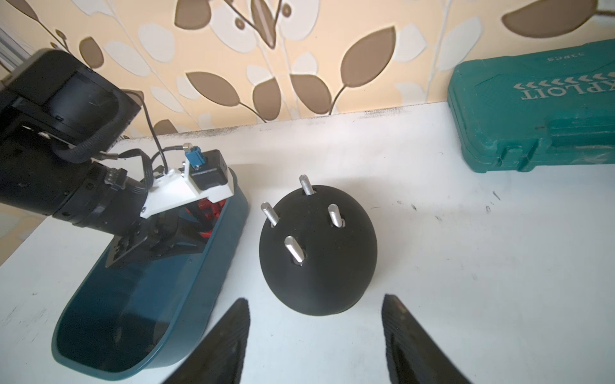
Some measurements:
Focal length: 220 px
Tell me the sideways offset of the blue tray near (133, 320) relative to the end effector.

Centering the tool tip on the blue tray near (133, 320) calls for a sideways translation of 0.25 metres left.

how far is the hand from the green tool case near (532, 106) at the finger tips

The straight-line distance between the gripper tips and the green tool case near (532, 106) is 0.36 metres.

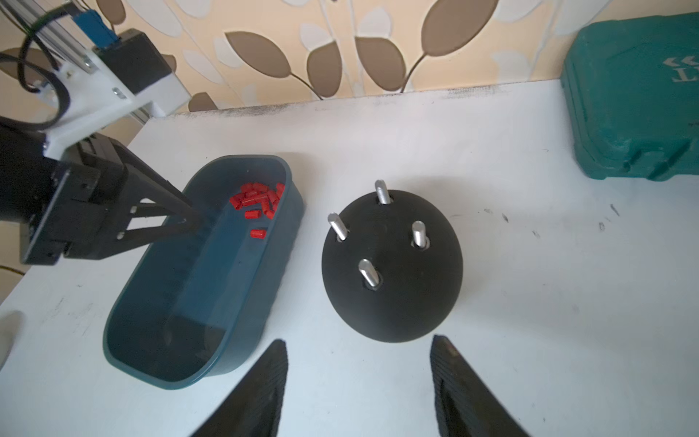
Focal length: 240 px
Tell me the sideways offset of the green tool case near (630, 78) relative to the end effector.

Centering the tool tip on the green tool case near (630, 78) calls for a sideways translation of 0.28 metres right.

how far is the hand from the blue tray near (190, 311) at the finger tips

The straight-line distance between the gripper tips and the blue tray near (190, 311) is 0.32 metres.

